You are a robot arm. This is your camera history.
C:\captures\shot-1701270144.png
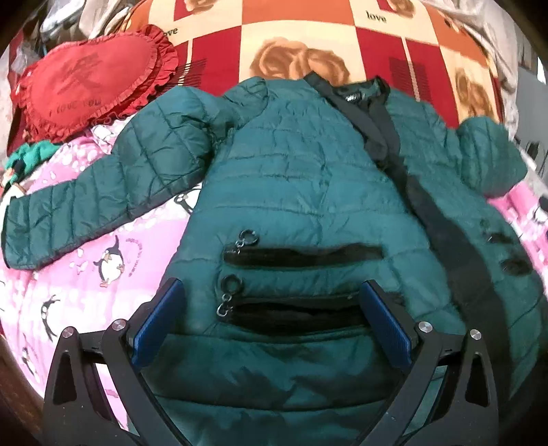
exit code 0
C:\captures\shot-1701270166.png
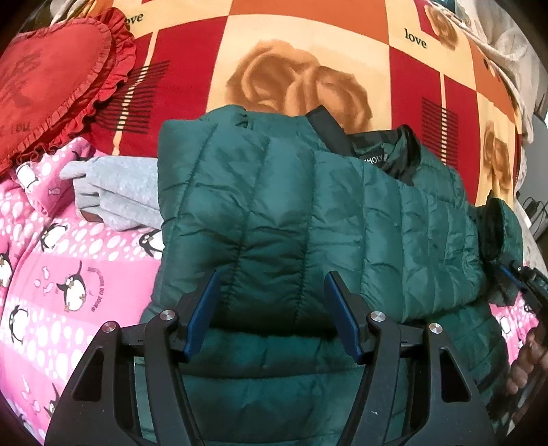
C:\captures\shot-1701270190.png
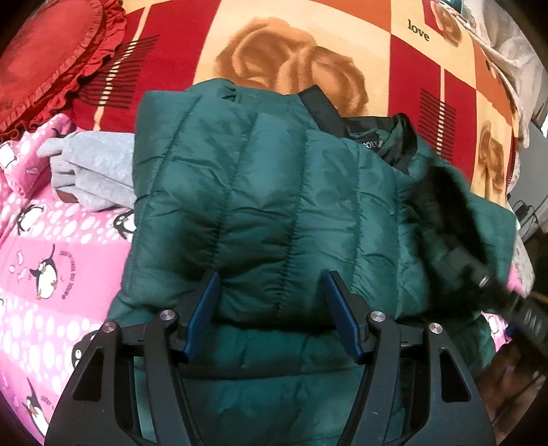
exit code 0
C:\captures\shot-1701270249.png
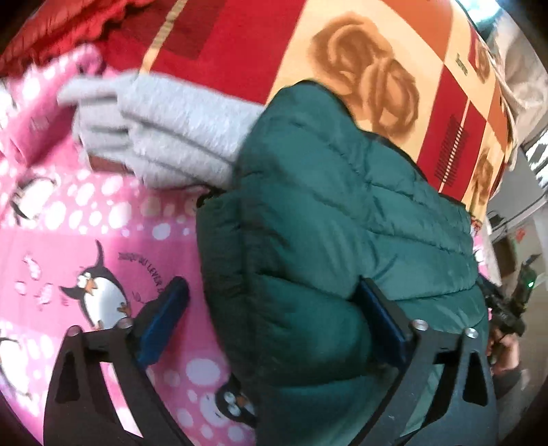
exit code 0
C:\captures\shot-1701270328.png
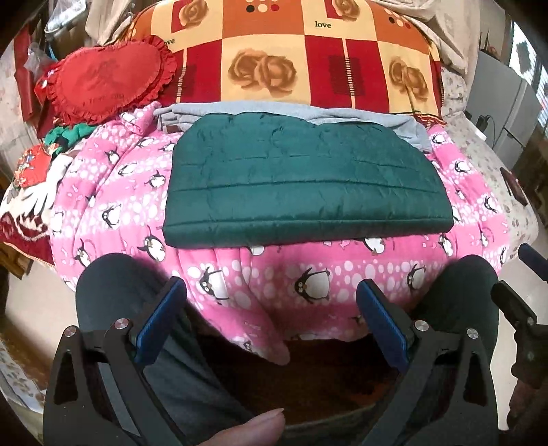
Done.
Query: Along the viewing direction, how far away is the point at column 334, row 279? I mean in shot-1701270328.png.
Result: It's 28.8 centimeters away.
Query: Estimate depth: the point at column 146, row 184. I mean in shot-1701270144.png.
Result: Approximately 20.4 centimeters.
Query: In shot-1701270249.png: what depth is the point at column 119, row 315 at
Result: Depth: 9.3 centimeters.
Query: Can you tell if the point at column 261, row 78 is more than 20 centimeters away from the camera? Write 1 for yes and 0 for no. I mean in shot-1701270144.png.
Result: 1
